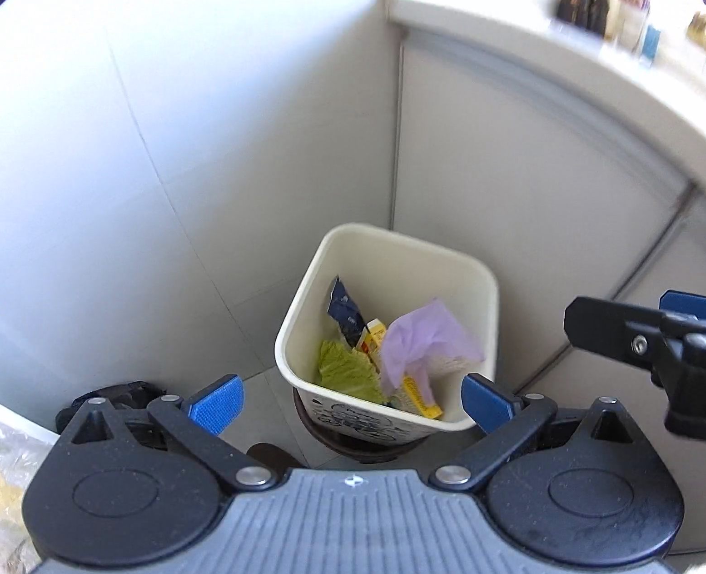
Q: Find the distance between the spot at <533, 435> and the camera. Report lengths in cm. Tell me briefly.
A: Along the camera's viewing axis, the spot at <533, 435> is 7.0cm out.
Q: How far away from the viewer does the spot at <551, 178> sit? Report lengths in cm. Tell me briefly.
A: Looking through the camera, the spot at <551, 178> is about 24.3cm away.
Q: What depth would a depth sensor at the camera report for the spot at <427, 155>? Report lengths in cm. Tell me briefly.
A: Measured from the camera, the spot at <427, 155> is 40.0cm away.
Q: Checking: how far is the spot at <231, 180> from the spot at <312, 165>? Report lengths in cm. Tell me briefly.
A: The straight-line distance between the spot at <231, 180> and the spot at <312, 165> is 11.6cm.
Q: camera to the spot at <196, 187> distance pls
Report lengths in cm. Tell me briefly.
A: The spot at <196, 187> appears at a camera distance of 38.2cm.
